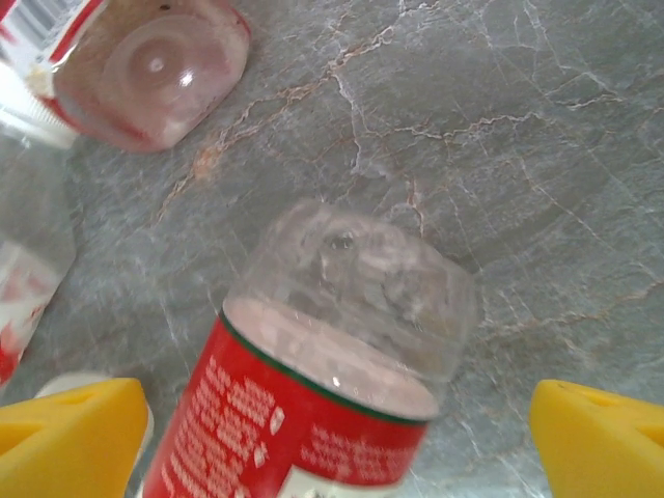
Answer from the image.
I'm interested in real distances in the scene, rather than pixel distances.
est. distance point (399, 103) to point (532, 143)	4.8 centimetres.
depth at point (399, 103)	14.8 centimetres.
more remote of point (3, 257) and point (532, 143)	Point (3, 257).
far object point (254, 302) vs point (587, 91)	Point (587, 91).
